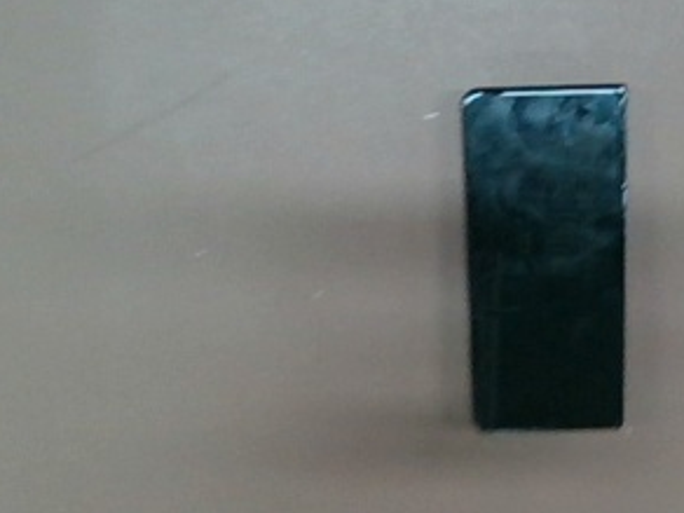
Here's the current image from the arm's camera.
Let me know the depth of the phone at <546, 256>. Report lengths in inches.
15.7 in

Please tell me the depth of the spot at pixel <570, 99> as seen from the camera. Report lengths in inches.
15.2 in

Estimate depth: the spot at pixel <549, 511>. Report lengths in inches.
16.8 in

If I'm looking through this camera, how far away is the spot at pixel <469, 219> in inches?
15.7 in

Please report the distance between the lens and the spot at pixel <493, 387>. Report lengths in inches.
16.2 in

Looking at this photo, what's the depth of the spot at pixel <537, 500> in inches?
16.8 in

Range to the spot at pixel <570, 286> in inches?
15.7 in

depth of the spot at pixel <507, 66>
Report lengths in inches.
15.6 in

